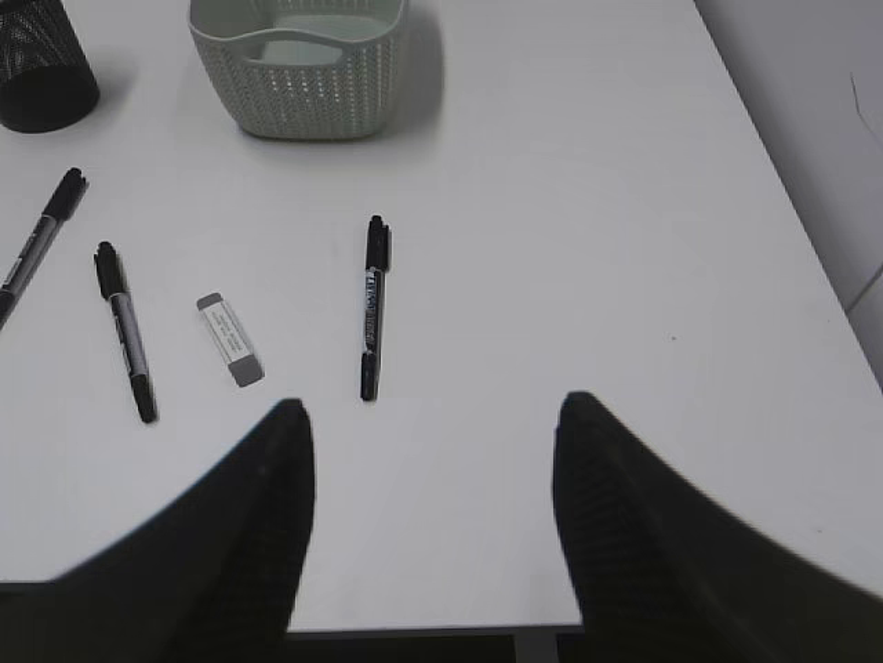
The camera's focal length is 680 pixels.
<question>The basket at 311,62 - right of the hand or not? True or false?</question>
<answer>False</answer>
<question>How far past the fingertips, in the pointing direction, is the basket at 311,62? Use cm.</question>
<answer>Roughly 39.2 cm.</answer>
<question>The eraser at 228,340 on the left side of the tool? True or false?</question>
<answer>True</answer>
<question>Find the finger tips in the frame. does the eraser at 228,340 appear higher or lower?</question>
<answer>In the frame, the eraser at 228,340 appears higher than the finger tips.</answer>
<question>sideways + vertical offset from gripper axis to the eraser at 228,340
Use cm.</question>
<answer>It's 11.6 cm to the left and 10.5 cm down in the gripper's frame.</answer>
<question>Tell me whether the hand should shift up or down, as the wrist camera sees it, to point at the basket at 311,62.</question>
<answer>Up, in the image.</answer>
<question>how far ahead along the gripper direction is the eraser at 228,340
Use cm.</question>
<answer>The eraser at 228,340 is 24.9 cm ahead.</answer>
